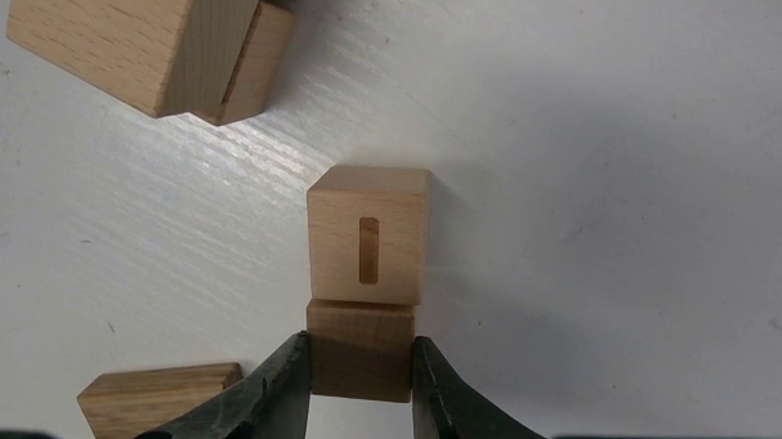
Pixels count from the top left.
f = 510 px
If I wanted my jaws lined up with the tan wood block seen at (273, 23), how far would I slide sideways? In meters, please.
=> left: 0.021 meters
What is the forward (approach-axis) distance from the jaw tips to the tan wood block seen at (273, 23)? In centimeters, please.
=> 4.5 centimeters
